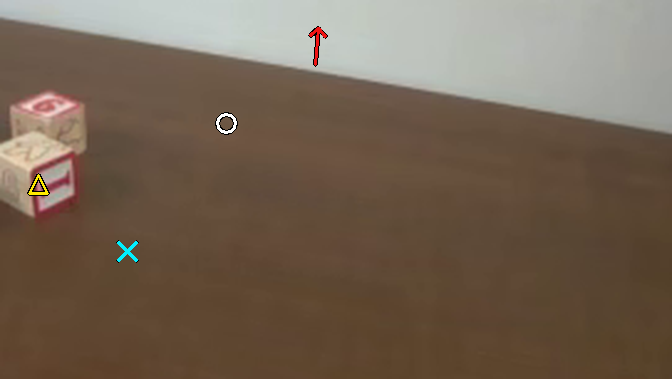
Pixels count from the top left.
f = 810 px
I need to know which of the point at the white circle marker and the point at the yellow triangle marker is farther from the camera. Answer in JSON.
{"answer": "point at the white circle marker"}

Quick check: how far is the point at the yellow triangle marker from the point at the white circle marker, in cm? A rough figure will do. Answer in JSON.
{"answer_cm": 16}

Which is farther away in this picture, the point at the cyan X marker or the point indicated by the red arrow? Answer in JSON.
{"answer": "point indicated by the red arrow"}

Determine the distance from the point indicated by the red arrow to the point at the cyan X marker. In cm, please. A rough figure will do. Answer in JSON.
{"answer_cm": 28}

